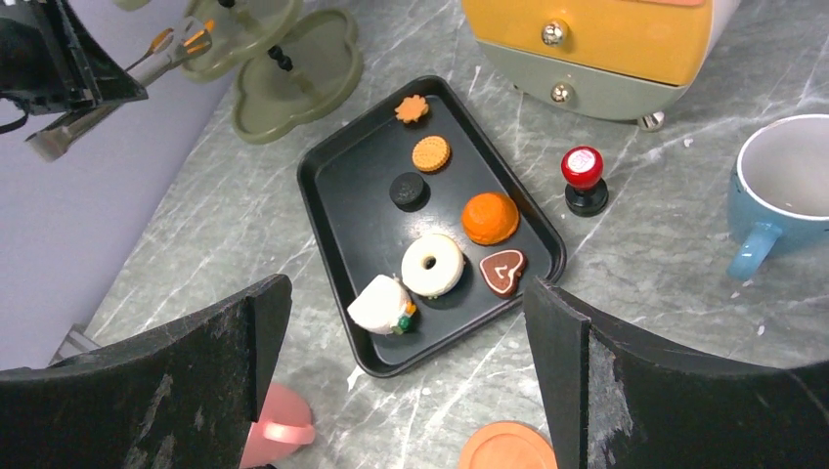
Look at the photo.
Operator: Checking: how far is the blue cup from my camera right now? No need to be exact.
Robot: 0.34 m
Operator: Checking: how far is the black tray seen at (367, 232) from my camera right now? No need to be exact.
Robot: 0.53 m
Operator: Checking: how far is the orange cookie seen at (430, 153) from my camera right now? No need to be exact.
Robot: 0.53 m
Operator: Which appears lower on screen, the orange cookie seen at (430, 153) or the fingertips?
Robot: the fingertips
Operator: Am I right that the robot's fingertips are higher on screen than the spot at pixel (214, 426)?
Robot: yes
